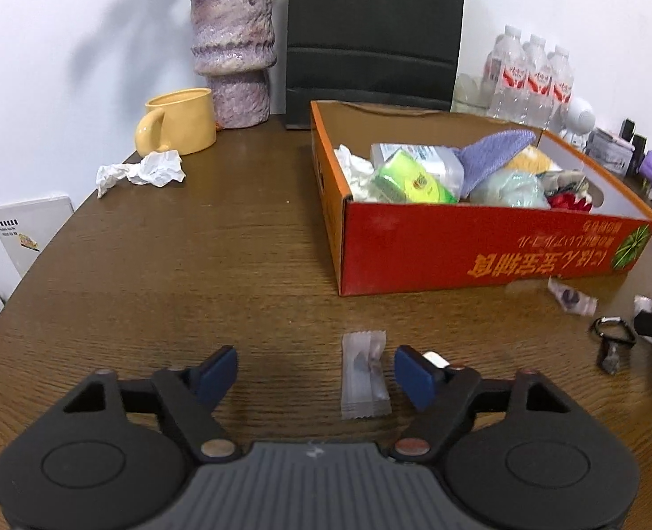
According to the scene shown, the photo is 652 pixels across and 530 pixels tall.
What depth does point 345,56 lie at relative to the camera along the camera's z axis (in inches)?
16.28

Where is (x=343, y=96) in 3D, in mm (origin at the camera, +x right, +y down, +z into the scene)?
(27, -251, 451)

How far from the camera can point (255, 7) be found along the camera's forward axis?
1.186ft

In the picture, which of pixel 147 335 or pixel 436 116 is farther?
pixel 436 116

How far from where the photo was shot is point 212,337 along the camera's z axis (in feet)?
0.612

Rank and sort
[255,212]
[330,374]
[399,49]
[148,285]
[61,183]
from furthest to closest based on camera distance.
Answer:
[61,183] → [399,49] → [255,212] → [148,285] → [330,374]

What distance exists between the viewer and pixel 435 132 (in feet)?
1.217

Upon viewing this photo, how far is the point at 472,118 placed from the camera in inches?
14.18

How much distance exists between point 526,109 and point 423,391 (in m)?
0.640

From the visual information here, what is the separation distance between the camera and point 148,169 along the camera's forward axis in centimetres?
33.7

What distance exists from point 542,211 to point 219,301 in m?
0.219

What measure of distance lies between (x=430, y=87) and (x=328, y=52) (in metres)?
0.162

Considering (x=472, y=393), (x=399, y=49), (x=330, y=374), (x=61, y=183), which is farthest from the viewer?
(x=61, y=183)

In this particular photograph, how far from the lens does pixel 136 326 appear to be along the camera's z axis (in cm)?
18.8

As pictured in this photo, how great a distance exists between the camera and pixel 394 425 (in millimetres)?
149

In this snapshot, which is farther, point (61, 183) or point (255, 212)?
point (61, 183)

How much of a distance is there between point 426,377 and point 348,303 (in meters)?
0.107

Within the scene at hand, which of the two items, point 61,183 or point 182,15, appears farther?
point 61,183

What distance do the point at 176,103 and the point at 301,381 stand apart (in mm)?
366

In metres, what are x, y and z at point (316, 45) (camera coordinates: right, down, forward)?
(-0.011, -0.314, 0.401)

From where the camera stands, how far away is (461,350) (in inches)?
7.26

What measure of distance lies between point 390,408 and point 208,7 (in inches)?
20.22

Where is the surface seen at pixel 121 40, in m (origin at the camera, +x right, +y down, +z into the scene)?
(-0.391, -0.438, 0.441)
